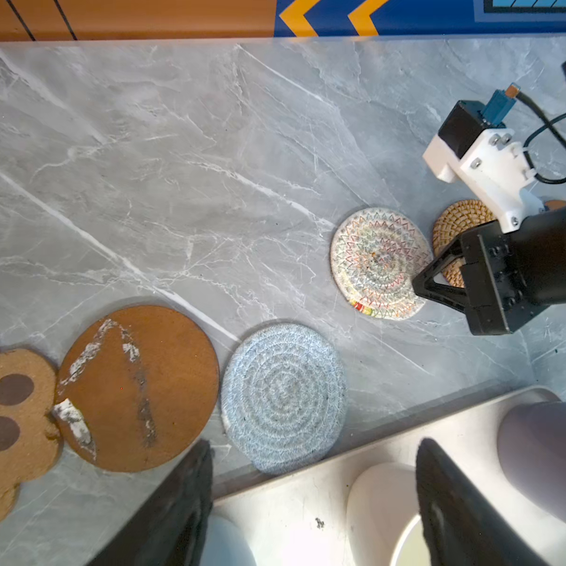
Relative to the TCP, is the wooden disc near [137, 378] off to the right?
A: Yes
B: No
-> B
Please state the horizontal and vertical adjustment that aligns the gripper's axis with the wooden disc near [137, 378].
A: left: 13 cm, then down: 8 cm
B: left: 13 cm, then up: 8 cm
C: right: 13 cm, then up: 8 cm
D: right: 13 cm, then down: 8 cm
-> A
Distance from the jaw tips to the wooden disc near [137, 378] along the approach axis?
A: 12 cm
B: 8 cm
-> A
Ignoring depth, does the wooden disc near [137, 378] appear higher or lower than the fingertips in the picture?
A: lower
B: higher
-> B
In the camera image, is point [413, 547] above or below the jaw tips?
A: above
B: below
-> B
